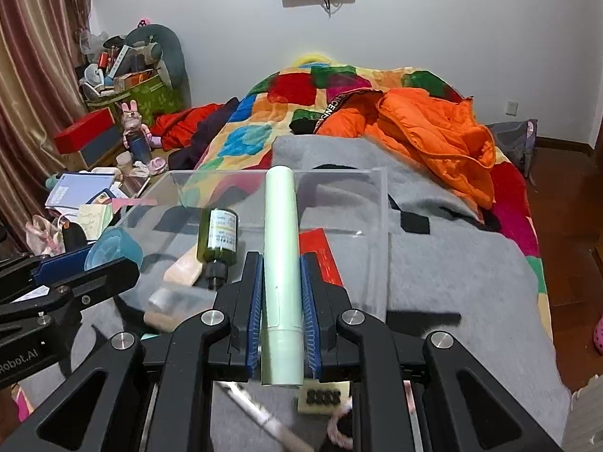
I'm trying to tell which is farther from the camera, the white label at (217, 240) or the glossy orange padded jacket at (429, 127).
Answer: glossy orange padded jacket
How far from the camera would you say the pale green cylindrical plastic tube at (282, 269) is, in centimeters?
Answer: 11.0
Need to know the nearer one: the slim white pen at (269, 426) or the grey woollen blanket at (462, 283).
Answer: slim white pen
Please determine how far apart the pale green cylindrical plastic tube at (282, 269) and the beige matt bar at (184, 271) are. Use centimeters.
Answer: 20.2
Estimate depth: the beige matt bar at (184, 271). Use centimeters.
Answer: 28.0
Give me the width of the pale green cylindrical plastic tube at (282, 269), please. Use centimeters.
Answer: 1.4
